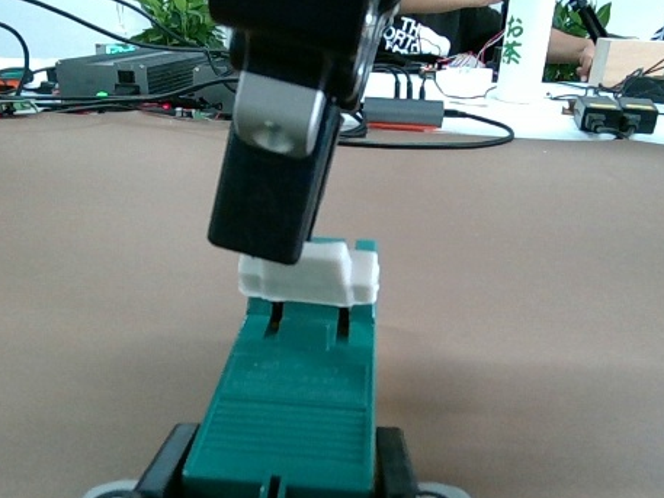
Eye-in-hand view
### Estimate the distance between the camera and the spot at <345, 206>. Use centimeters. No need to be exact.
39 centimetres

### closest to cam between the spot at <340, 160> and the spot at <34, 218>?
the spot at <34, 218>

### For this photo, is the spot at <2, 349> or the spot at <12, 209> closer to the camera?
the spot at <2, 349>

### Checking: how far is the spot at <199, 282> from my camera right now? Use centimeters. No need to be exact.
28 centimetres

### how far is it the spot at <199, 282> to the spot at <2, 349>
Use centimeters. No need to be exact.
9 centimetres

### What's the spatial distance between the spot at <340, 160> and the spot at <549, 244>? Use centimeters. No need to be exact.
22 centimetres

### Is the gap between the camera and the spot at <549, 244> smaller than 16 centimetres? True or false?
false

